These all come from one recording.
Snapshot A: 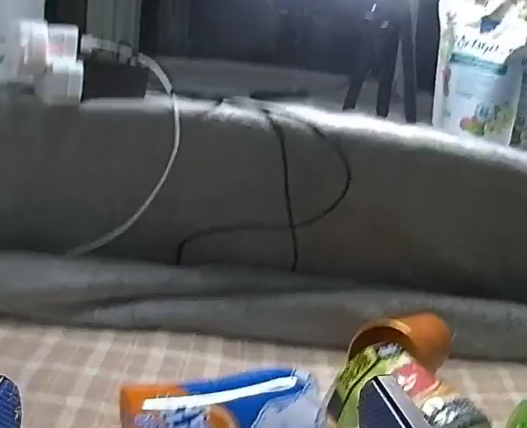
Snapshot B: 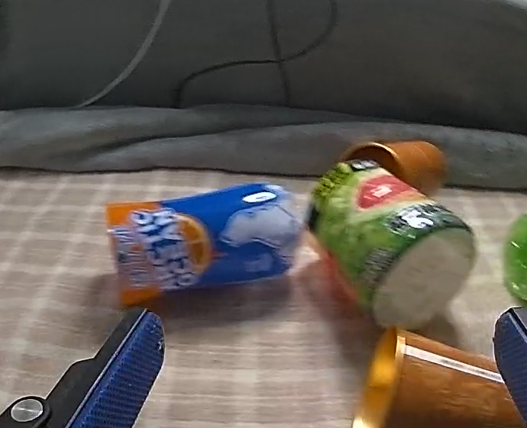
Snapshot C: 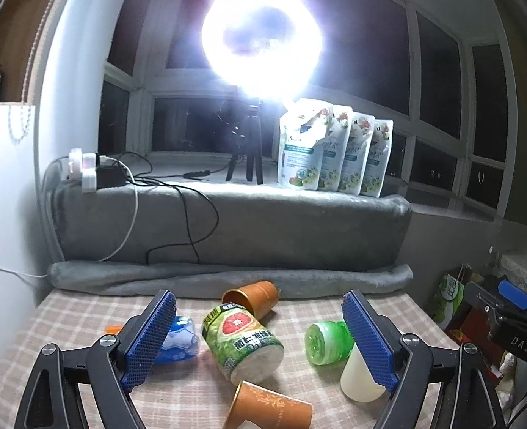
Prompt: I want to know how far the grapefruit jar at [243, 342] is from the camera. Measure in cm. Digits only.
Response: 23.4

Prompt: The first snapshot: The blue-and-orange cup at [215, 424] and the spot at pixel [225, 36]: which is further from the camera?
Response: spot at pixel [225, 36]

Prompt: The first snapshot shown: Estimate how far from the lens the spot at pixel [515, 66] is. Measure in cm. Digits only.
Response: 50.7

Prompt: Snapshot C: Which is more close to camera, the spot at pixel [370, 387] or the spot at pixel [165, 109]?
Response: spot at pixel [370, 387]

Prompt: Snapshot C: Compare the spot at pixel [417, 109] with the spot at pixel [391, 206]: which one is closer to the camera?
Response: spot at pixel [391, 206]

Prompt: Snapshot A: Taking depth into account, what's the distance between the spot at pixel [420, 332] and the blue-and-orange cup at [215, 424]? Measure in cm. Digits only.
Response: 18.9

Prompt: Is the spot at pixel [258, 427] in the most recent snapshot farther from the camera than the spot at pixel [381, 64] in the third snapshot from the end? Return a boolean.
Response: False

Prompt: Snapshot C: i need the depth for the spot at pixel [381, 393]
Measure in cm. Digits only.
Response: 21.0

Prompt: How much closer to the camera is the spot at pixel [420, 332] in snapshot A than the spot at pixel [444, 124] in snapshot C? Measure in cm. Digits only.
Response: 89.9

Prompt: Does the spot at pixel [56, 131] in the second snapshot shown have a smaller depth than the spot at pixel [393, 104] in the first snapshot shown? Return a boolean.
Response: True

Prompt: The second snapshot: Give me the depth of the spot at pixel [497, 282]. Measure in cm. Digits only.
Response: 32.8

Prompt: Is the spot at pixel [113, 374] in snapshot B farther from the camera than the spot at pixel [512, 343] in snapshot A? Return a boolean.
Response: False

